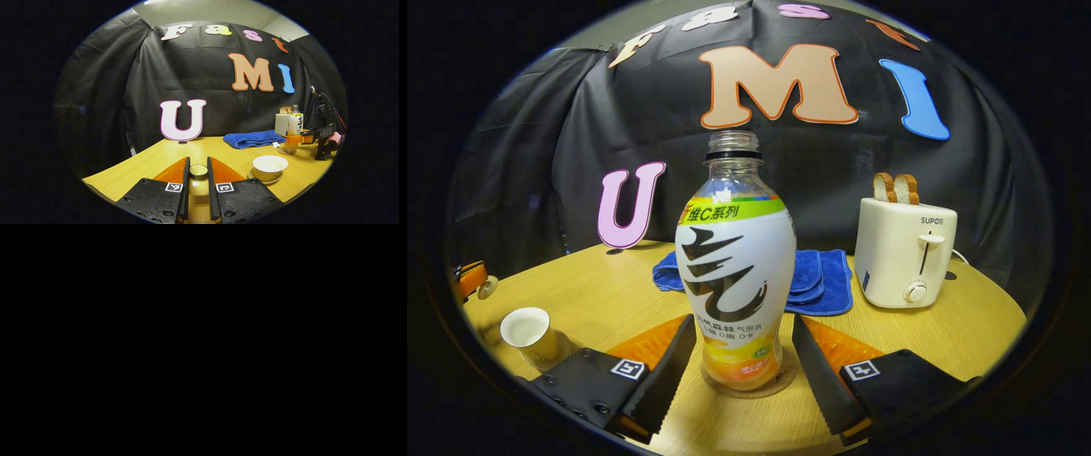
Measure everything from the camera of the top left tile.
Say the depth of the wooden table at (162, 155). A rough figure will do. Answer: 31 centimeters.
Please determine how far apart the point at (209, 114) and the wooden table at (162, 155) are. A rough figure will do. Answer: 40 centimeters.
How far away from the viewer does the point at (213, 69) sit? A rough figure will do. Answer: 58 centimeters.
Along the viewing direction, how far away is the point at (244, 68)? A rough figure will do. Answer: 55 centimeters.
